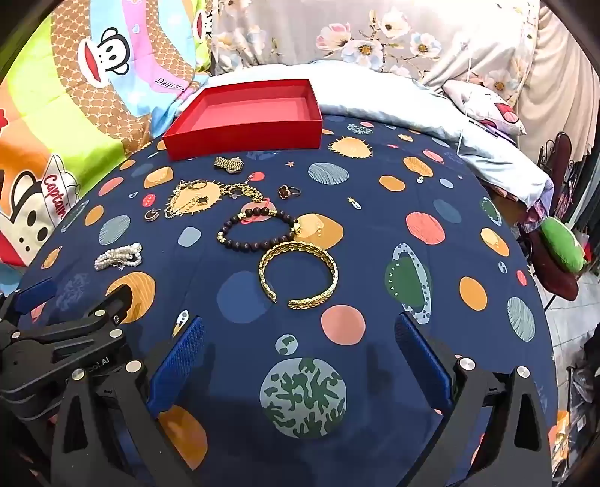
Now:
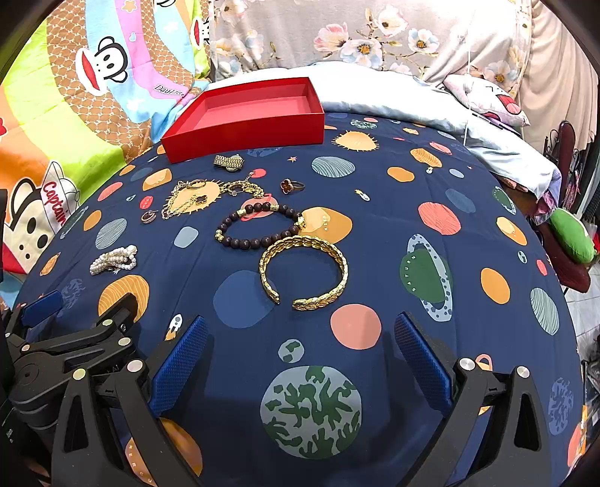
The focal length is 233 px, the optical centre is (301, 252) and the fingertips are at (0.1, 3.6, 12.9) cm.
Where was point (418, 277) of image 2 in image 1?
[401, 283]
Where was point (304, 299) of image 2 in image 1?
[298, 299]
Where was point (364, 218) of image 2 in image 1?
[355, 226]
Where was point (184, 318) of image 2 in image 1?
[190, 314]
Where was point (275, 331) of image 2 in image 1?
[272, 327]
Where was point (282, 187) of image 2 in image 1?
[280, 192]
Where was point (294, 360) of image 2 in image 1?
[289, 352]
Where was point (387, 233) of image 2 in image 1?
[375, 241]
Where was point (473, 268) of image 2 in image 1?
[453, 276]
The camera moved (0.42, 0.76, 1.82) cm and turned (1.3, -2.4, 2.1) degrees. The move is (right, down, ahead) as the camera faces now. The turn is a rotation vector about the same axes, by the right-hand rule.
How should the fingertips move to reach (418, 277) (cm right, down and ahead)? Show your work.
Match in image 1: (401, 283)
Lens distortion: small
Without the rotation = (401, 283) rotated by (-1.3, 2.4, -2.1) degrees = (414, 285)
Parallax in y = 285 − 277 = 8 px, too small to triangulate
Estimated depth ≈ 14.9 cm
Right of the camera ≈ 8.3 cm
Down from the camera ≈ 1.8 cm
Offset = (right, down, depth) − fingertips = (8.3, 1.8, 14.9) − (0.1, 3.6, 12.9) = (8.2, -1.8, 2.0) cm
Would closing now pinch that exact spot? no
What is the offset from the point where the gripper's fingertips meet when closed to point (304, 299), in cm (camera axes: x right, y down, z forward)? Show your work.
Match in image 1: (298, 299)
Lens distortion: small
Without the rotation = (298, 299) rotated by (-1.3, 2.4, -2.1) degrees = (310, 304)
Parallax in x = 310 − 304 = 6 px, too small to triangulate
Estimated depth ≈ 13.3 cm
Right of the camera = (x − centre x) × depth / focal length = (304 − 301) × 13.3 / 233 = 0.2 cm
Down from the camera = (y − centre y) × depth / focal length = (299 − 252) × 13.3 / 233 = 2.7 cm
Offset = (right, down, depth) − fingertips = (0.2, 2.7, 13.3) − (0.1, 3.6, 12.9) = (0.1, -0.9, 0.4) cm
Would closing now pinch that exact spot? maybe
